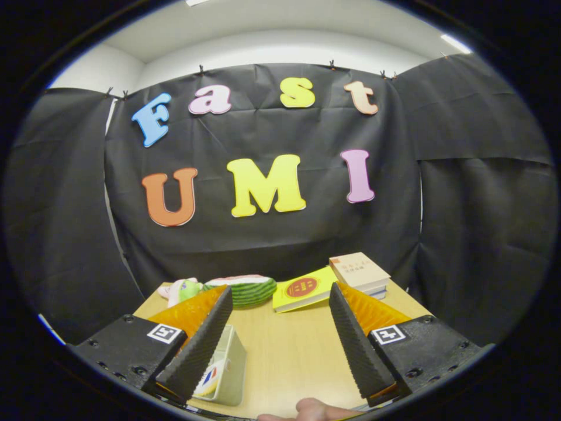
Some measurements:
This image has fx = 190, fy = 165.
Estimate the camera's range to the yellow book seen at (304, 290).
Around 633 mm.

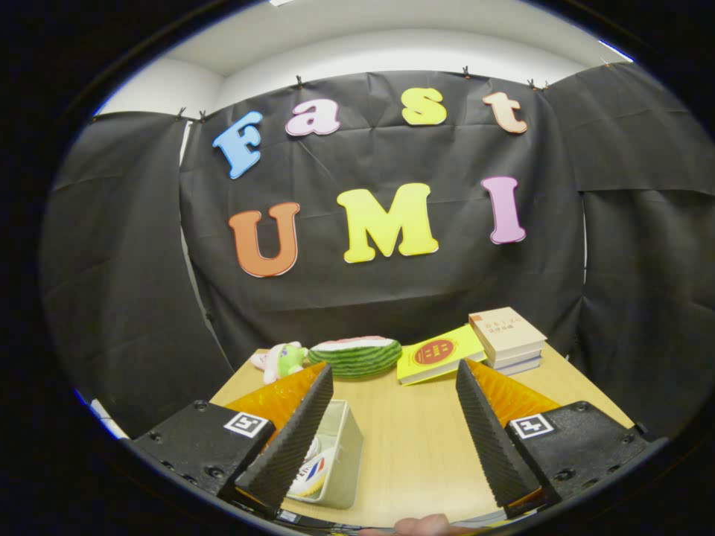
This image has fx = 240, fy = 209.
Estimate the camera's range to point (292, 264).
Around 906 mm.

